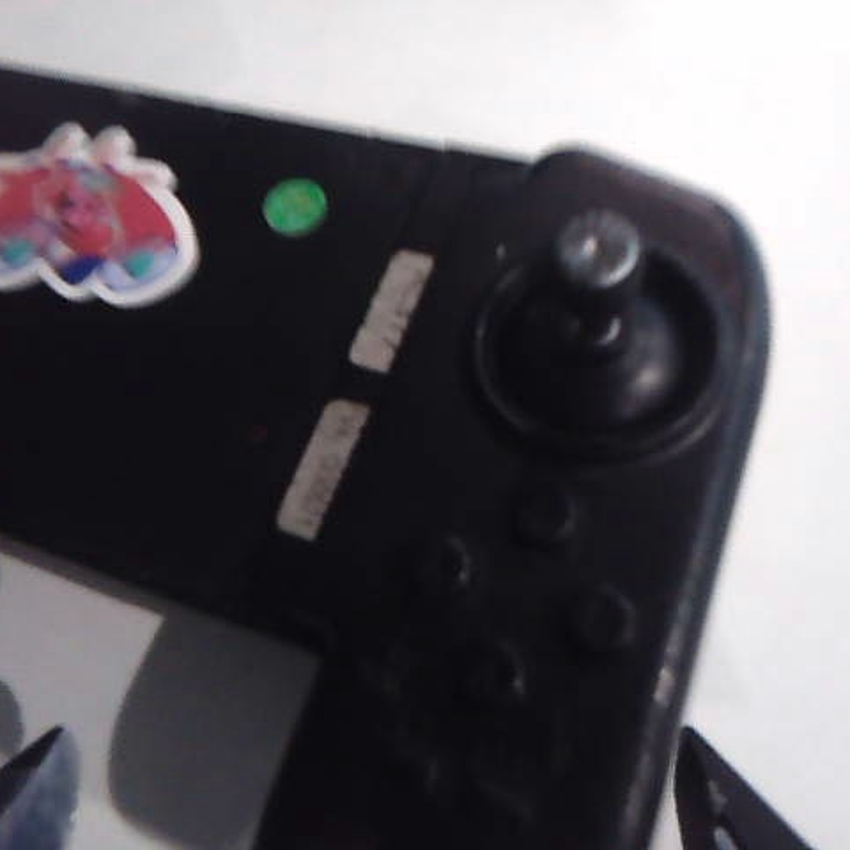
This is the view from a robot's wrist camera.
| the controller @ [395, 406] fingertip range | 1.6 inches |
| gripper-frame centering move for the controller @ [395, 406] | 0.1 inches to the right, 1.1 inches up |
